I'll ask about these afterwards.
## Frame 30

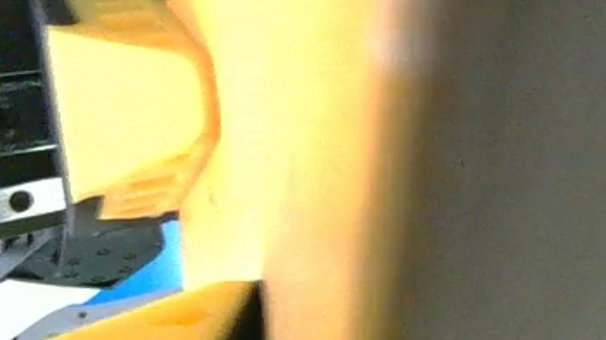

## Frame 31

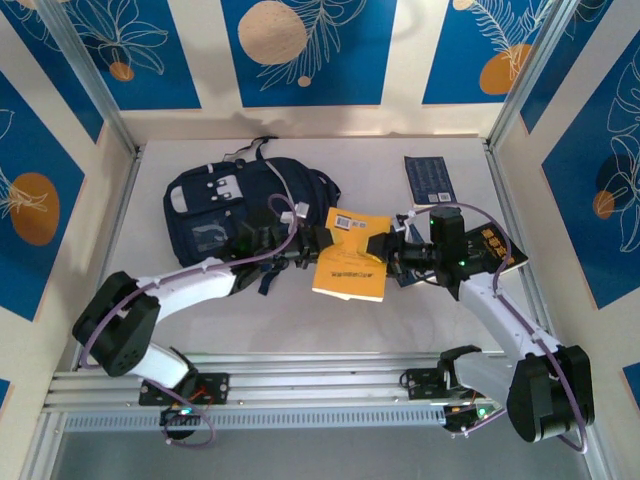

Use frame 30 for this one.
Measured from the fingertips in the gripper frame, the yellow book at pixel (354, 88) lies 0.3 cm left, 4.8 cm up and 2.3 cm back.
